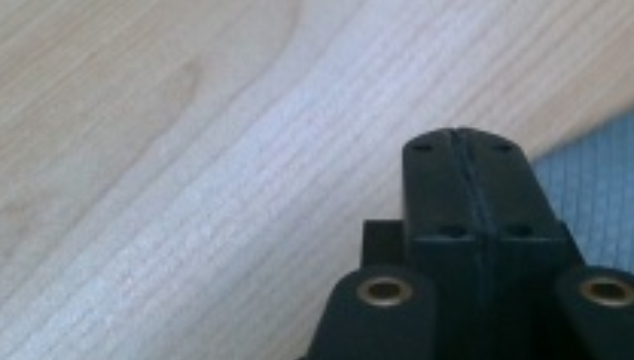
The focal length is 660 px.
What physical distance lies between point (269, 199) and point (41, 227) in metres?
0.051

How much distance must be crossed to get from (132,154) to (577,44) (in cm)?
11.3

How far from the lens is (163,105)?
16.3 cm

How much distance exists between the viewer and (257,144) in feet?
0.521

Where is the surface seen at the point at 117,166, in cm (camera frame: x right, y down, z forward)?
(-4.5, -0.3, 15.9)

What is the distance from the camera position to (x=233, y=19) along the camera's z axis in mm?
170

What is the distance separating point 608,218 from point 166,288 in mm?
94

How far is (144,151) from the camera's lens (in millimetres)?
160

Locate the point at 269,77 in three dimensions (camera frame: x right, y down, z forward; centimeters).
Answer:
(-1.1, -2.5, 16.4)

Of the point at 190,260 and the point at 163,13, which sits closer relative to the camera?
the point at 190,260

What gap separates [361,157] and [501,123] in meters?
0.035

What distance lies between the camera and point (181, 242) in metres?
0.152

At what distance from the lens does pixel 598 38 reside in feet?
0.536

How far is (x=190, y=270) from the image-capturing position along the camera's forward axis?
0.491 ft

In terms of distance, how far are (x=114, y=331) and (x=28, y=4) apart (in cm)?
8.7

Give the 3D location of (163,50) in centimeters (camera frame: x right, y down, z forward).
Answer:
(-3.8, -3.2, 16.8)

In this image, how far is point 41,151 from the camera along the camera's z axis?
161 millimetres

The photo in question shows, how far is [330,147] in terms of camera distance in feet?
0.516

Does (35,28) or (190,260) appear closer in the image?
(190,260)

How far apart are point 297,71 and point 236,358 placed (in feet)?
0.225
